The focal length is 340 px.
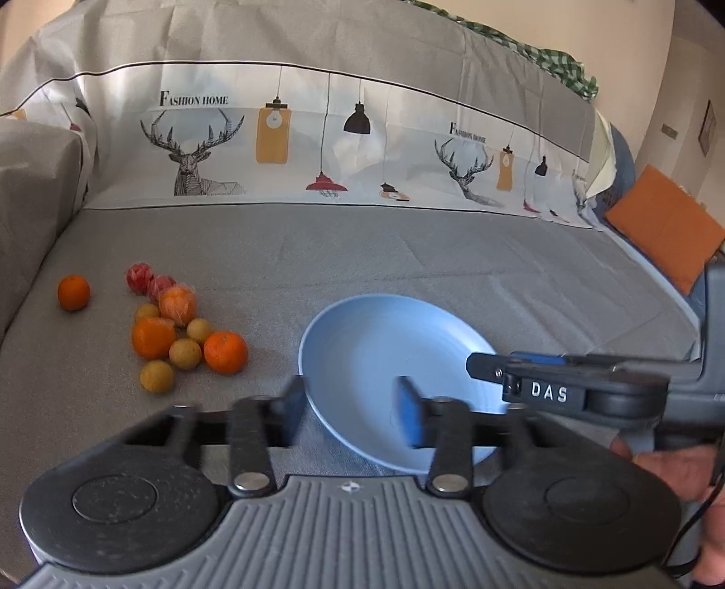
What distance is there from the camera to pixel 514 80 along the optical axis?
2.314 feet

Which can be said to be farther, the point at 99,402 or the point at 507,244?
the point at 507,244

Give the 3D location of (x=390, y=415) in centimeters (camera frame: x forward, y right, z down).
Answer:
(27.7, 3.1, 9.6)

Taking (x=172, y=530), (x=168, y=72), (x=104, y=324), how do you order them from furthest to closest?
(x=168, y=72) > (x=104, y=324) > (x=172, y=530)

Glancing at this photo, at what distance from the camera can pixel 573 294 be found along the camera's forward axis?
541 millimetres

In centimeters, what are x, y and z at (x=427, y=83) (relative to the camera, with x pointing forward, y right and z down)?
(62.8, 16.2, -48.8)

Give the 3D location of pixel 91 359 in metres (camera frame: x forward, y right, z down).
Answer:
(0.233, -0.236, 0.052)

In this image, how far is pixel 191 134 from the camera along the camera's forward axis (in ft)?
1.668

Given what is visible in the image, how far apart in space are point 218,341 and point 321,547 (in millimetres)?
246

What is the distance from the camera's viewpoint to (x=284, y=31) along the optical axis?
47.1cm

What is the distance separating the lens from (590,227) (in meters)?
0.954

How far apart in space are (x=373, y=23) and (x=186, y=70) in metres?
0.382

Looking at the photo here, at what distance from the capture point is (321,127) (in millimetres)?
595

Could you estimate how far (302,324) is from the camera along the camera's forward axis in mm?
342

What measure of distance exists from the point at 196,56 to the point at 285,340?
1.740ft

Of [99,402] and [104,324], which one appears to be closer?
[99,402]

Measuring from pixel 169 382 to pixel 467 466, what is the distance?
243mm

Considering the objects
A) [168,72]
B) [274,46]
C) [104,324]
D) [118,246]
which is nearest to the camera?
[104,324]

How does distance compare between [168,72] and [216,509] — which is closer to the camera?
[216,509]

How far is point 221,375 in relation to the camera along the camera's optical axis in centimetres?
26.9

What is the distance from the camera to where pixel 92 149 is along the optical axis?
1.314ft

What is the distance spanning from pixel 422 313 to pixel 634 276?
84.6 centimetres

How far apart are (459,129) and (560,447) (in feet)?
2.667
